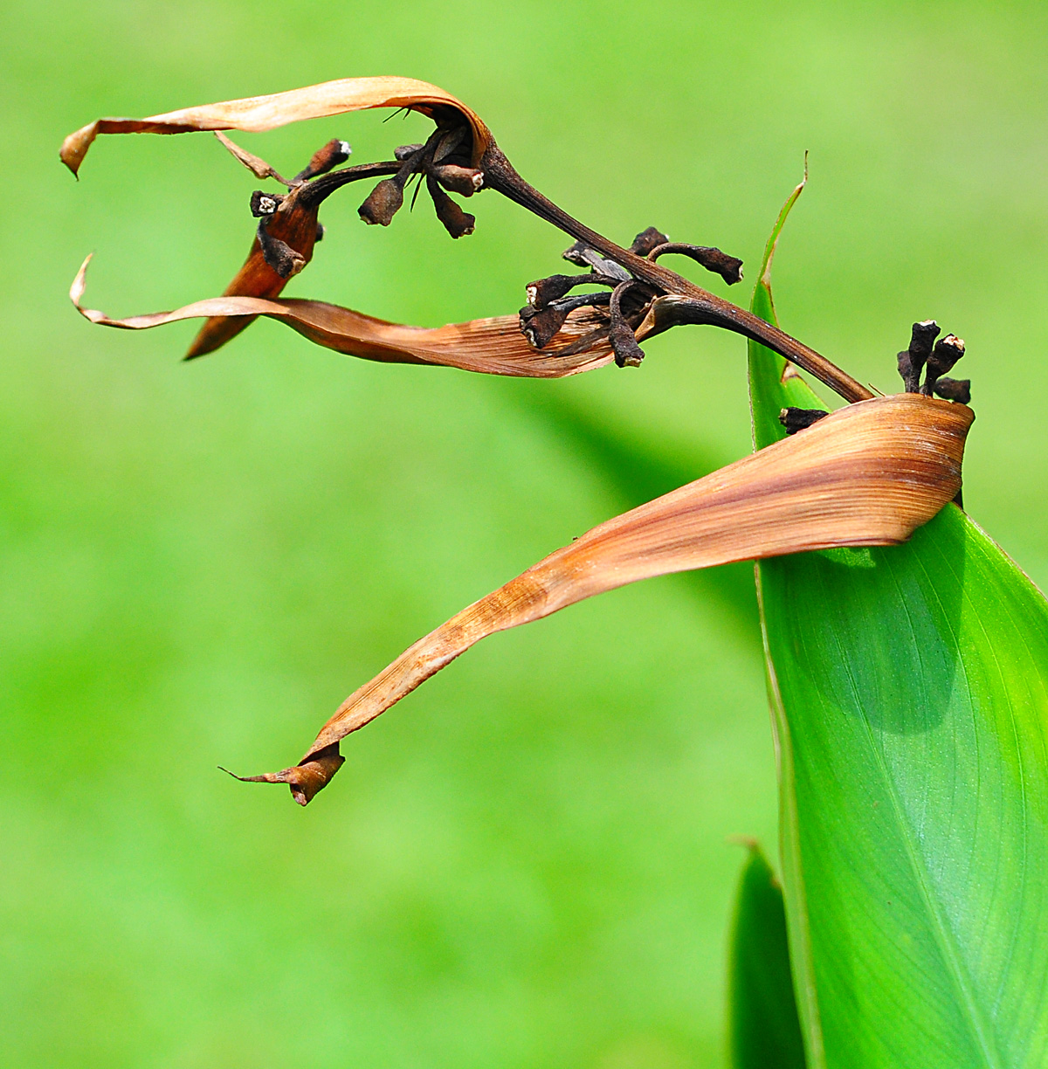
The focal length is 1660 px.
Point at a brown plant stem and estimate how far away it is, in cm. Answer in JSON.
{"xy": [672, 282], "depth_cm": 28.5}
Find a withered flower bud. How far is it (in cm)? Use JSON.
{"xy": [704, 258], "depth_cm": 30.0}
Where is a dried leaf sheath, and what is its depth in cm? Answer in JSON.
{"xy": [701, 528], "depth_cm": 26.7}
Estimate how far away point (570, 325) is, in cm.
29.8
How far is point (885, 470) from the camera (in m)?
0.268
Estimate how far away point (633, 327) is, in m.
0.290
